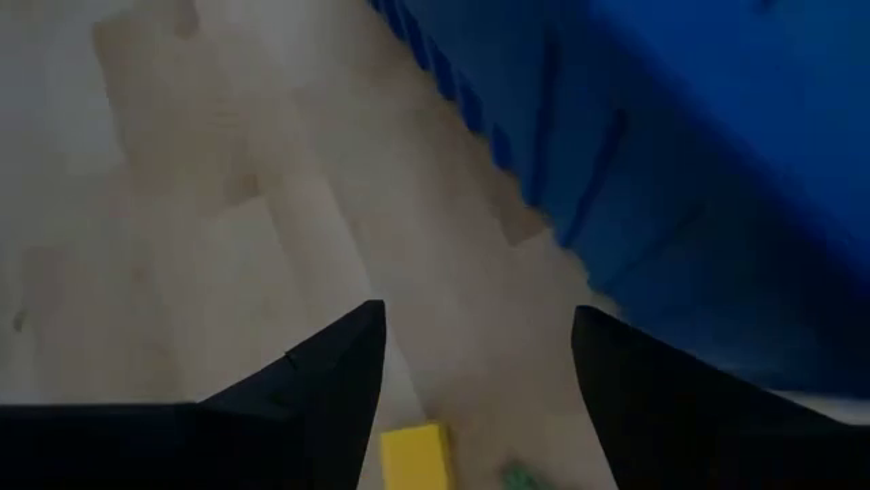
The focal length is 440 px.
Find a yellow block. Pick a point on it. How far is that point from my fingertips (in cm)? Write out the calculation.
Where the fingertips would meet: pixel (481, 321), depth ≈ 10.9 cm
Yellow block: pixel (415, 453), depth ≈ 21.1 cm
Ahead = object depth - fingertip depth = 21.1 - 10.9 = 10.2 cm
Right of the fingertips ≈ -2.2 cm
Down from the fingertips ≈ 8.1 cm
Total distance = √(ahead² + right² + down²) = √(10.2² + (-2.2)² + 8.1²) = 13.2 cm
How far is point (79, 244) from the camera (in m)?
0.298
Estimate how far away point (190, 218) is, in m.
0.295
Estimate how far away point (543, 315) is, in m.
0.252
